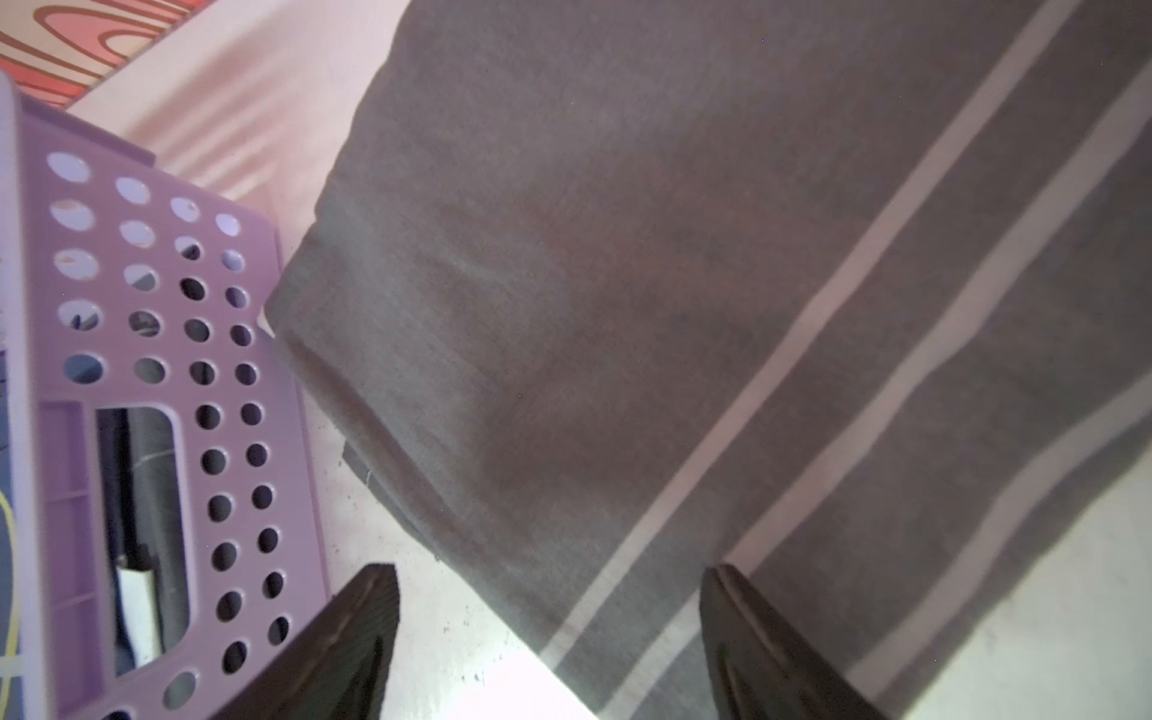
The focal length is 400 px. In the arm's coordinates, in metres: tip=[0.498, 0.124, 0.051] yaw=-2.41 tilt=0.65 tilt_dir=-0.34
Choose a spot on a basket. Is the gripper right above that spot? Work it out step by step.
Basket: pixel (102, 223)
Going straight down, the gripper lands at: (587, 557)
Offset right in the picture ≈ -0.139 m
Offset up in the picture ≈ 0.091 m
Picture right, in the arm's axes = (cos(yaw), sin(yaw)) = (cos(-2.41), sin(-2.41)) = (-0.744, -0.668)
Picture up, in the arm's axes = (-sin(yaw), cos(yaw)) = (0.668, -0.744)
Move = offset right × picture right + offset up × picture up = -0.139 × (-0.744, -0.668) + 0.091 × (0.668, -0.744) = (0.164, 0.025) m
Goal = tip + move = (0.498, 0.124) + (0.164, 0.025) = (0.662, 0.149) m
Distance to move = √(0.164² + 0.025²) = 0.166 m
Lined up (within 0.02 m)? 0.166 ≥ 0.02, so no
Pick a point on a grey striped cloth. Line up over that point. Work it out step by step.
Grey striped cloth: pixel (714, 288)
Going straight down, the gripper lands at: (587, 557)
Offset right in the picture ≈ 0.036 m
Offset up in the picture ≈ 0.069 m
Picture right, in the arm's axes = (cos(yaw), sin(yaw)) = (cos(-2.41), sin(-2.41)) = (-0.744, -0.668)
Picture up, in the arm's axes = (-sin(yaw), cos(yaw)) = (0.668, -0.744)
Move = offset right × picture right + offset up × picture up = 0.036 × (-0.744, -0.668) + 0.069 × (0.668, -0.744) = (0.019, -0.075) m
Goal = tip + move = (0.498, 0.124) + (0.019, -0.075) = (0.517, 0.049) m
Distance to move = √(0.019² + (-0.075)²) = 0.077 m
Lined up to begin with (within 0.02 m)? 0.077 ≥ 0.02, so no
